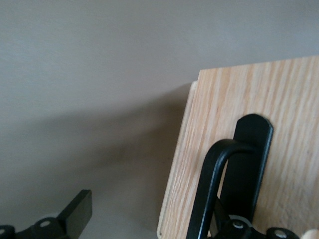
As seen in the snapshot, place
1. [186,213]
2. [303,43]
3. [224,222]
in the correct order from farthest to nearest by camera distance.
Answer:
1. [303,43]
2. [186,213]
3. [224,222]

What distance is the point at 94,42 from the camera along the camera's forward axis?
1.025 ft

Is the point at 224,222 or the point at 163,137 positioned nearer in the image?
the point at 224,222

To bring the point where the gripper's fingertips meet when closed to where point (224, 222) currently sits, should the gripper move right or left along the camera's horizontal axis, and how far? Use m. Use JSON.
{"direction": "right", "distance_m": 0.048}

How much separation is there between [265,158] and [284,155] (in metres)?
0.013

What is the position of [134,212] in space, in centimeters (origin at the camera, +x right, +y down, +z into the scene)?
(-5.4, 18.8, 40.0)

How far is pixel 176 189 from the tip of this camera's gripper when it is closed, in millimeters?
90

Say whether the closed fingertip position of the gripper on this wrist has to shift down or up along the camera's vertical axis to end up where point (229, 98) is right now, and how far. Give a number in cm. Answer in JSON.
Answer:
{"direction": "up", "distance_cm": 7.5}

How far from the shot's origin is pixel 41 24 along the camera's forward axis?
0.912 feet

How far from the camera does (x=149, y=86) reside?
0.365 meters

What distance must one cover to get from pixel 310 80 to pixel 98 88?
287 mm

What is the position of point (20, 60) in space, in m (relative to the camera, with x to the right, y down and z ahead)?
(-0.200, -0.087, 0.274)

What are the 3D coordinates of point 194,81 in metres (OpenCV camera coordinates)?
(0.069, -0.084, 0.397)

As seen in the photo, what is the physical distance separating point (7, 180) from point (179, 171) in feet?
0.856

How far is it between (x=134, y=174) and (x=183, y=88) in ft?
0.662

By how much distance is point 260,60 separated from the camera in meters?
0.484

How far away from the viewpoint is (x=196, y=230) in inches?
5.29

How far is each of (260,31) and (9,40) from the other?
19.93 inches

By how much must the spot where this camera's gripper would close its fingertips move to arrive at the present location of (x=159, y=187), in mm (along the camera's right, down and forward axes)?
(10, 90, 253)

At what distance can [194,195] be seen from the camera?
0.674 feet

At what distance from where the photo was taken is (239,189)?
0.484 ft

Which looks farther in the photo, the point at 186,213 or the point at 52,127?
the point at 52,127

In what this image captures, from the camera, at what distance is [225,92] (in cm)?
19.1

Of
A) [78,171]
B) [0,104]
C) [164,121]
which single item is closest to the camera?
[0,104]

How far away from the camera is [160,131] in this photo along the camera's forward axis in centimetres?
39.3

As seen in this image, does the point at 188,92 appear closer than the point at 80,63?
No

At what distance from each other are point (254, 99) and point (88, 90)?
0.256m
